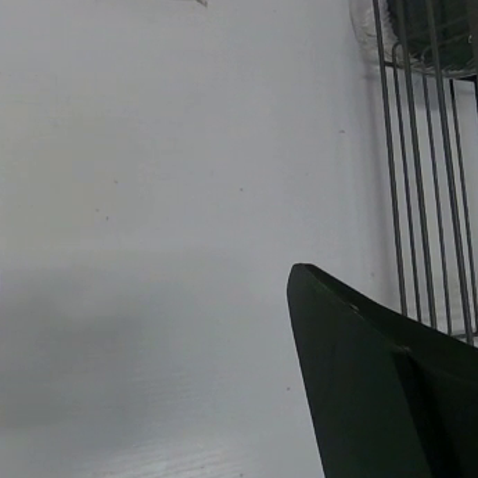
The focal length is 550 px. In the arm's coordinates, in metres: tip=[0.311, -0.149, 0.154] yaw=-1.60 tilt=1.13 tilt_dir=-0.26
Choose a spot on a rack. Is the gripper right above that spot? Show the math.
Rack: pixel (467, 166)
Where the gripper would land: (25, 290)
Error right in the image ≈ 0.341 m
Error up in the image ≈ 0.106 m
Image right, in the arm's axes = (cos(yaw), sin(yaw)) = (cos(-1.60), sin(-1.60)) = (-0.029, -1.000)
Image up, in the arm's axes = (-sin(yaw), cos(yaw)) = (1.000, -0.029)
Move = error right * image right + error up * image up = 0.341 * (-0.029, -1.000) + 0.106 * (1.000, -0.029) = (0.096, -0.344) m
Target = tip + move = (0.311, -0.149) + (0.096, -0.344) = (0.407, -0.493) m
Length of the move = sqrt(0.096^2 + (-0.344)^2) = 0.357 m
Lined up (within 0.02 m)? 0.357 >= 0.02, so no
